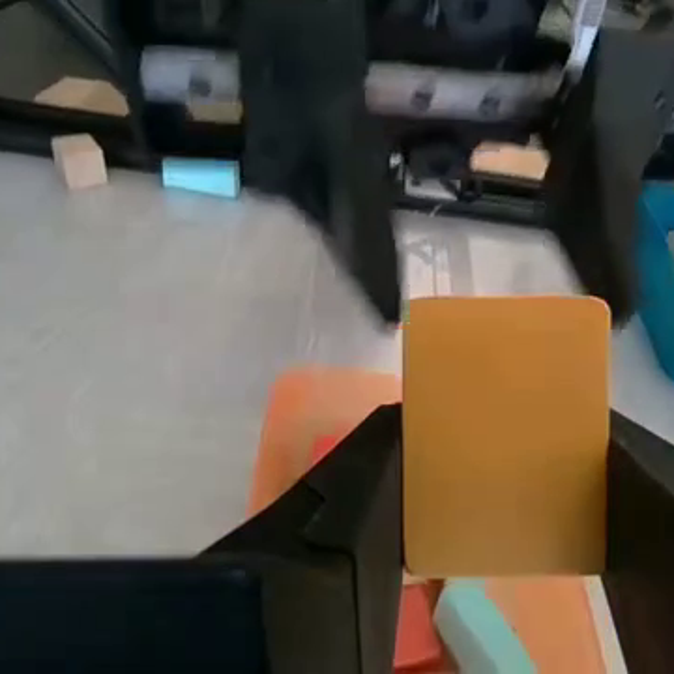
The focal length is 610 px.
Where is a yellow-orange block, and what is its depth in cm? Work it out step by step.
Pixel: (506, 354)
Opposite edges: (506, 298), (506, 573)
Span in pixels = 573 - 298 = 275 px
Physical span ≈ 4.0 cm
Depth = focal length * physical span / span in pixels = 610 * 4.0 / 275 = 8.9 cm
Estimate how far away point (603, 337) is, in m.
0.087
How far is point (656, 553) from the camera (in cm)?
7.2
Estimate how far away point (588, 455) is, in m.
0.089
